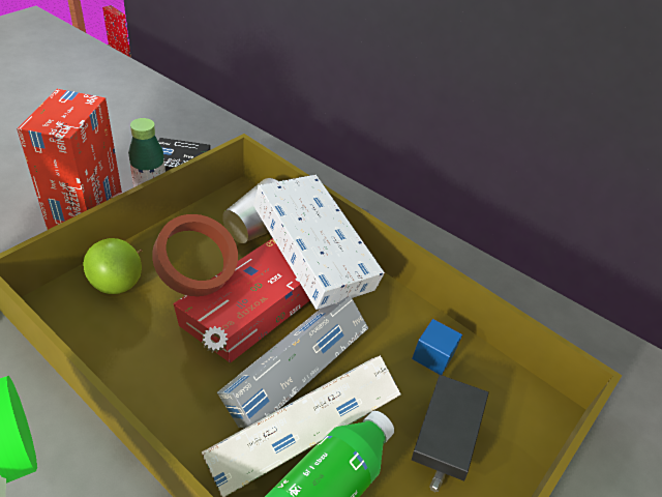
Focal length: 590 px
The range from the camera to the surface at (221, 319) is 67.4cm.
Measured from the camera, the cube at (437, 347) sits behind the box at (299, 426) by 11.0cm.
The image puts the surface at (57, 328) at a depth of 69.7cm.
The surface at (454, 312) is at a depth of 76.9cm.
